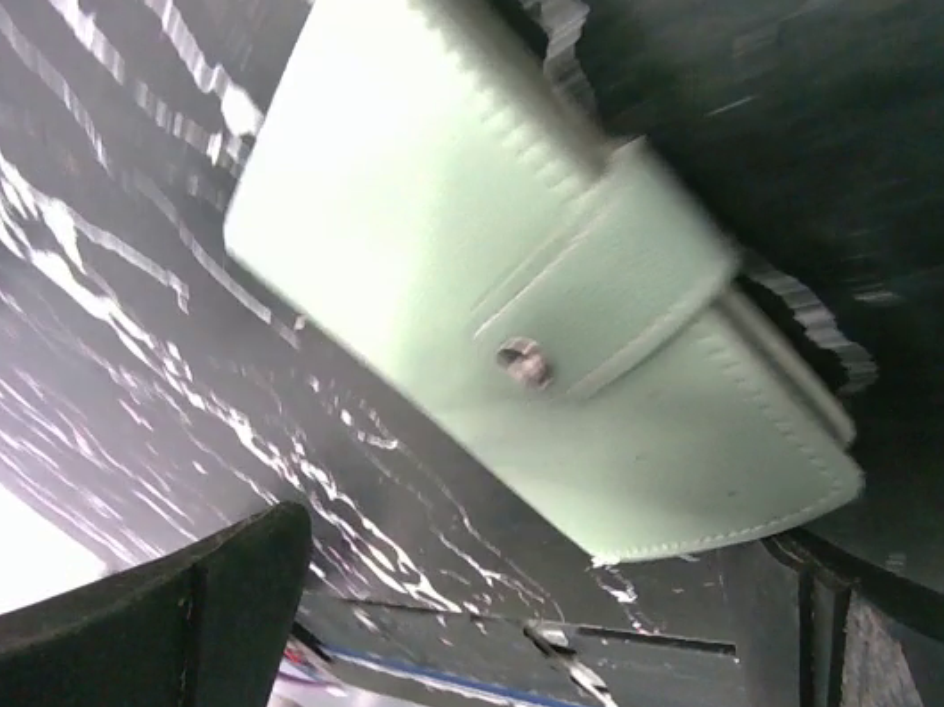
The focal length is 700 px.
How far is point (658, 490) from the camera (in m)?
0.12
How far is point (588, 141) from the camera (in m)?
0.09
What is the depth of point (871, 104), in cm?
8.1
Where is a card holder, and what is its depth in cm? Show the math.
Location: (512, 266)
Edge pixels: (285, 69), (815, 515)
Apparent size = √((815 - 285)² + (515 - 69)²) = 693 px
Physical size ≈ 10.2 cm
Depth = focal length · physical size / apparent size = 700 · 10.2 / 693 = 10.3 cm
